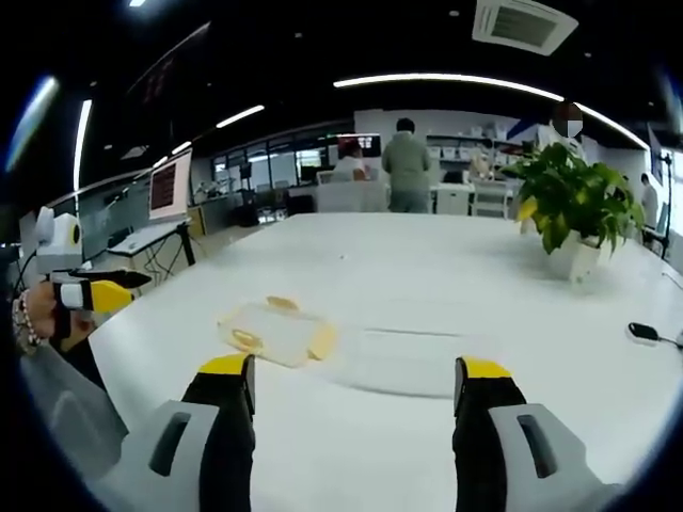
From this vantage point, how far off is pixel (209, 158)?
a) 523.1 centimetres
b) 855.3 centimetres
a
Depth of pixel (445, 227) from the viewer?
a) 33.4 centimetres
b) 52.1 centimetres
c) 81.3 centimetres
c
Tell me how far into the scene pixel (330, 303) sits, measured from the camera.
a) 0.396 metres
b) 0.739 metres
a
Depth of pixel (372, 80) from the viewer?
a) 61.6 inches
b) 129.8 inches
b
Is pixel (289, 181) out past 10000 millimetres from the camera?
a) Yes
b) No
b
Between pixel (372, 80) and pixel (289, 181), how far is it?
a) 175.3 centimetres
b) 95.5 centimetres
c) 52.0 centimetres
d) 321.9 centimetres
d
